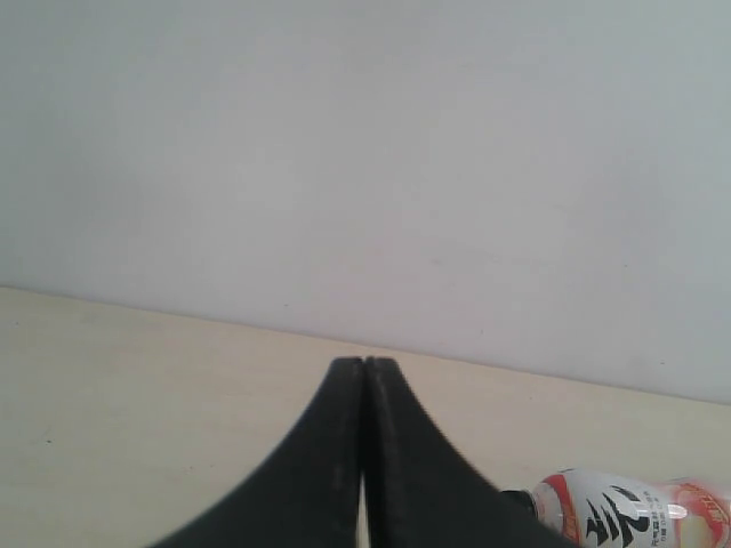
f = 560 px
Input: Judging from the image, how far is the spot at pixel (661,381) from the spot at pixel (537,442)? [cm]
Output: Roughly 27.0 cm in a straight line.
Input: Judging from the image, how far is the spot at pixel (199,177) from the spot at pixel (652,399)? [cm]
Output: Roughly 63.3 cm in a straight line.
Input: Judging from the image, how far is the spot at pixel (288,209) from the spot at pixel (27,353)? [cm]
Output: Roughly 30.5 cm in a straight line.
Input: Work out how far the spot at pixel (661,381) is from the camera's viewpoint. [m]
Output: The spot at pixel (661,381) sits about 0.747 m away.
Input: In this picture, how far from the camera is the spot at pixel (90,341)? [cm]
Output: The depth is 61.0 cm.
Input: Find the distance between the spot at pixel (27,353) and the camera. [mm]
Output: Roughly 570 mm from the viewpoint.
